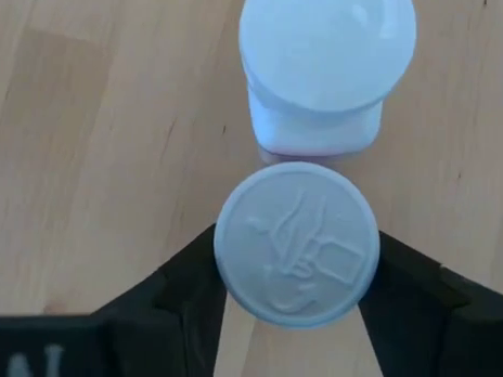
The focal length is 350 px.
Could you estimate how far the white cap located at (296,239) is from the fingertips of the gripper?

0.037 m

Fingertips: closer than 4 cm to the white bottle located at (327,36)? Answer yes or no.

no

